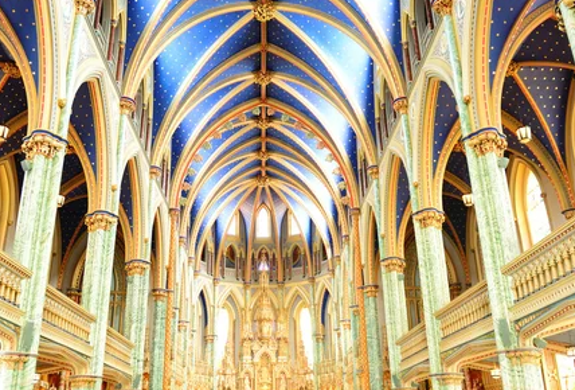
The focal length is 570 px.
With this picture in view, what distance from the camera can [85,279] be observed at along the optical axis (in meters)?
15.9

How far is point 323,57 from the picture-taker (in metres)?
24.1

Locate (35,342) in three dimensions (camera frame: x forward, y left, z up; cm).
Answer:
(1107, 503, -294)

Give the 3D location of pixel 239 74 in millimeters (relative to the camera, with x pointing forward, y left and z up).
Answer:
(26695, 2251, 5646)

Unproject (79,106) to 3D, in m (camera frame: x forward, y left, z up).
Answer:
(17.34, 6.42, 2.72)

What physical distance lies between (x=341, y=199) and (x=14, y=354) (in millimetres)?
22378

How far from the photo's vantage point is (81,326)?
1454 centimetres

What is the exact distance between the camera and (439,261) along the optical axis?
16988 millimetres

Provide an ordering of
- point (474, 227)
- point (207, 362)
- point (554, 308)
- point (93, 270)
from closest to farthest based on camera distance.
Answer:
point (554, 308) → point (93, 270) → point (474, 227) → point (207, 362)

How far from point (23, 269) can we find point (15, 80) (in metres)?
8.16

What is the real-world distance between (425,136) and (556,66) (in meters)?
3.99

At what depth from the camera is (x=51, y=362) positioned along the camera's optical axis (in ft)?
49.6

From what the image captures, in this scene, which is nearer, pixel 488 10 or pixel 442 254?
pixel 488 10

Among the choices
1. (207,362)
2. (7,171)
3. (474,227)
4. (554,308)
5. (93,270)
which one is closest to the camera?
(554,308)

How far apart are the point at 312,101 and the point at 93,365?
16862 mm

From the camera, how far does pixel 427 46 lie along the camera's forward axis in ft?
54.8

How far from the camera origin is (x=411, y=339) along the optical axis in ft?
62.8

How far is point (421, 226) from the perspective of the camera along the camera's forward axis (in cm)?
1772

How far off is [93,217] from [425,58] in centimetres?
1085

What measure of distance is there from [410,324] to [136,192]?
16961mm

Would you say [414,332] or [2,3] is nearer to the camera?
[2,3]

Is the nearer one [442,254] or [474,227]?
[442,254]

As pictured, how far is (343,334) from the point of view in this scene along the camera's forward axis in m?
33.3
